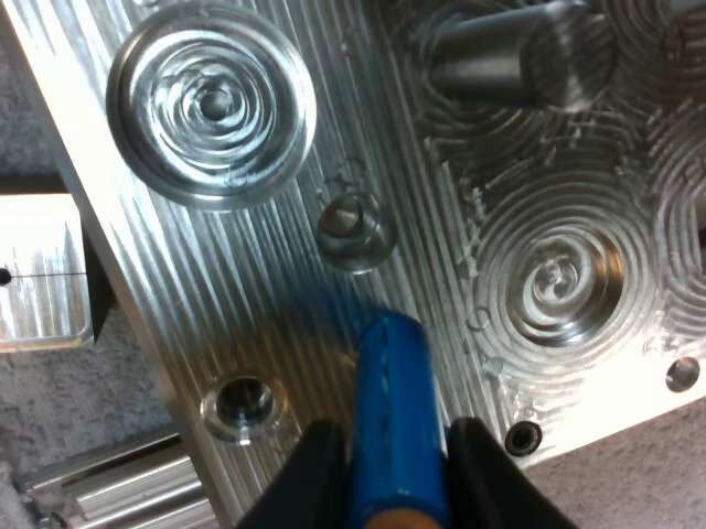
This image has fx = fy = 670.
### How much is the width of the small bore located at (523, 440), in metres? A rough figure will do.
0.01 m

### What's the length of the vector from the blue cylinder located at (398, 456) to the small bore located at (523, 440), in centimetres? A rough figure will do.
9 cm

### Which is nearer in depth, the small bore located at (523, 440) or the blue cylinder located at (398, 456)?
the blue cylinder

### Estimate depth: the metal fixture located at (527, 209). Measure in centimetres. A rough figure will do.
16 cm

